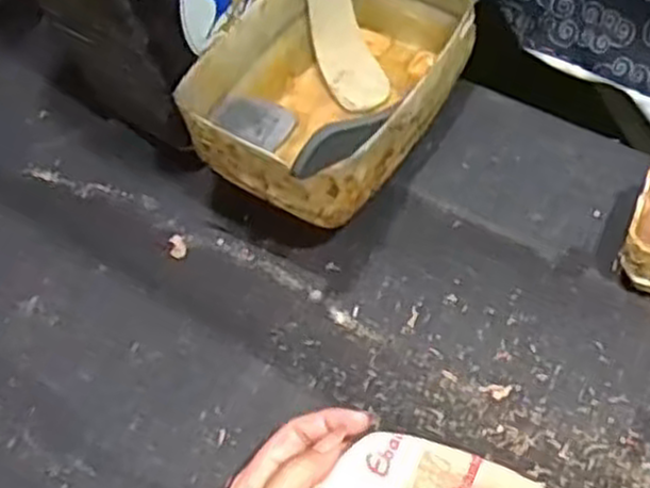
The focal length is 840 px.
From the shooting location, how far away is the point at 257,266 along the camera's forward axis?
1.794 feet

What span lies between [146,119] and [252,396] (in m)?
0.207

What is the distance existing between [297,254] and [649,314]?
22.3 cm

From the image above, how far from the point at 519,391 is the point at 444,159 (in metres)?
0.153

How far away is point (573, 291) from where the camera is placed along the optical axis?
47.5 cm

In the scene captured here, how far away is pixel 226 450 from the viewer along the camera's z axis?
44.6 cm

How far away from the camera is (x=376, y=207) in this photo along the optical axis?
20.74 inches

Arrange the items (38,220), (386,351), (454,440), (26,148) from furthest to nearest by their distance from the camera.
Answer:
(26,148) > (38,220) > (386,351) > (454,440)

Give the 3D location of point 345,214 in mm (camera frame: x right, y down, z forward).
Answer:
(12, -17, 492)

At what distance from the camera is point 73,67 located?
618 mm

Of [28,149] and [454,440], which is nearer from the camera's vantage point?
[454,440]

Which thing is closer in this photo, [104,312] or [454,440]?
[454,440]

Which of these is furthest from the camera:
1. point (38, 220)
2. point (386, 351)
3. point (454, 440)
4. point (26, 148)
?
point (26, 148)

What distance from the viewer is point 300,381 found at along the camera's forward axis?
0.469 metres

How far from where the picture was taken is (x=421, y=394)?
47.5 centimetres

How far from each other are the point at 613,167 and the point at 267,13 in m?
0.239

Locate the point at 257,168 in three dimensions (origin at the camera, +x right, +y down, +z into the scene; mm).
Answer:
(-37, -42, 476)

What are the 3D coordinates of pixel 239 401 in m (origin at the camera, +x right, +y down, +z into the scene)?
(-0.045, 0.084, 0.460)

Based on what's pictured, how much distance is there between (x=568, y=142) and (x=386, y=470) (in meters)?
0.258

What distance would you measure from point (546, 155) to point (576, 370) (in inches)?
5.53

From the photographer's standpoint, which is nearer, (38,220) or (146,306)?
(146,306)

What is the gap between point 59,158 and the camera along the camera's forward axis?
24.66 inches

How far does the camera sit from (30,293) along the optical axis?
51.5cm
